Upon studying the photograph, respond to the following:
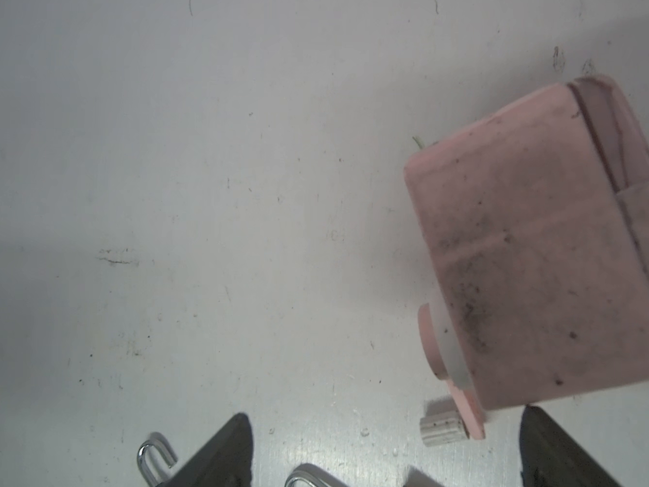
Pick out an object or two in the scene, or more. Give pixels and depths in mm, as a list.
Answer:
- pink box-shaped lock (557, 254): 73 mm

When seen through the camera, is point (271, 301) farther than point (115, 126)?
No

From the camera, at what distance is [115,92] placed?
9.99 inches

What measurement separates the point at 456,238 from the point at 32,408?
346mm

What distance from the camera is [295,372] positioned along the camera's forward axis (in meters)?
0.17

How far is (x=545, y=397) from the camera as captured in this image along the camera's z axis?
0.07 meters

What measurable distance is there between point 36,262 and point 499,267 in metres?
0.34

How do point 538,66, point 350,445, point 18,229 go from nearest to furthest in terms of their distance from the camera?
point 538,66, point 350,445, point 18,229

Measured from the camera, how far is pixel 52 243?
0.921 ft

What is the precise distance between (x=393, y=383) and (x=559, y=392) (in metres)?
0.08

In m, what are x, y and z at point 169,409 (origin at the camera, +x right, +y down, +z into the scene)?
(-0.093, 0.097, 0.217)

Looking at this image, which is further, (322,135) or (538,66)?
(322,135)

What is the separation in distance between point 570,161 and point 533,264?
0.084 ft

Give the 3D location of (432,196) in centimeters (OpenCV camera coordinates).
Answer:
(3.2, -1.3, 9.1)

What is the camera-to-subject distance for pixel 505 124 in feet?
0.27

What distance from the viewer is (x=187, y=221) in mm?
216

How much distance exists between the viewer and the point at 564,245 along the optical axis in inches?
2.83

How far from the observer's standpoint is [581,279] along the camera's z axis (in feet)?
0.23
